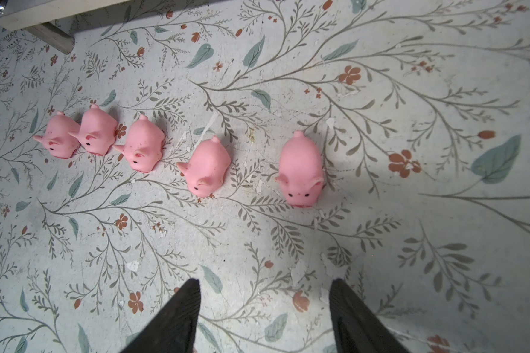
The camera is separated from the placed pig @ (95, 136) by 20.9 centimeters.
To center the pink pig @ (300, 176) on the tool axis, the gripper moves 2.5 centimeters to the right and 2.6 centimeters up.
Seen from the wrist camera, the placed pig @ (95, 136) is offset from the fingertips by 17.4 centimeters to the left.
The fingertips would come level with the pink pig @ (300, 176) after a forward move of 5.8 centimeters.
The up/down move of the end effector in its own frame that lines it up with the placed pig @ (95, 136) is 2.7 centimeters up.
